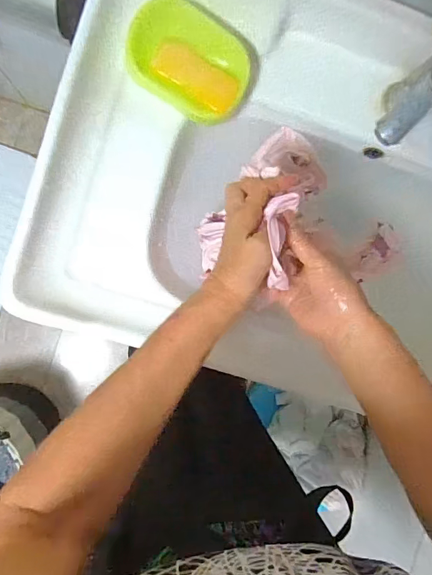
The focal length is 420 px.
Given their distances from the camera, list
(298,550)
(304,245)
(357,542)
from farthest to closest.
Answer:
(357,542)
(304,245)
(298,550)

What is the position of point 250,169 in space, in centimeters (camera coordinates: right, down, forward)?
(3.7, -12.8, 45.5)

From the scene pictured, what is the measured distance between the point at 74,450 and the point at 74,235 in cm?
29.1

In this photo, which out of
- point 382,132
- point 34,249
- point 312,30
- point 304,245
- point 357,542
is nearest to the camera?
point 304,245

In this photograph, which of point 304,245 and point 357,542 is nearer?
point 304,245

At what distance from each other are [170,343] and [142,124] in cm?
33.8

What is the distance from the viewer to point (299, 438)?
1.204m

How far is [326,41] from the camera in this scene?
1.795 ft

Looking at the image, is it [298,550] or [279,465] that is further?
[279,465]

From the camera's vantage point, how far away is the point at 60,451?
30.3 cm

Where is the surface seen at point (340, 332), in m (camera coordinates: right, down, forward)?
(0.114, 0.041, 0.383)

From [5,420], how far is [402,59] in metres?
1.128

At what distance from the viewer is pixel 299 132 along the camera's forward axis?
1.977 ft

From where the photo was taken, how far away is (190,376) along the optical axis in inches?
14.25

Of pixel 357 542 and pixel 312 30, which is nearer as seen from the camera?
pixel 312 30

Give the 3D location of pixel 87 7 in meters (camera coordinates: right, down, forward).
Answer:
(-0.147, -0.322, 0.486)

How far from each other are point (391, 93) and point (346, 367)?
0.384 meters

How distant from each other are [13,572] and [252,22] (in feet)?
1.998

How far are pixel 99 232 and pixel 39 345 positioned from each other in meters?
0.983

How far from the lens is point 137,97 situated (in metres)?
0.544

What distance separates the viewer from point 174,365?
0.348m

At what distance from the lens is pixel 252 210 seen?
399 millimetres

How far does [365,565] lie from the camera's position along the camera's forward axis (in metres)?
0.353
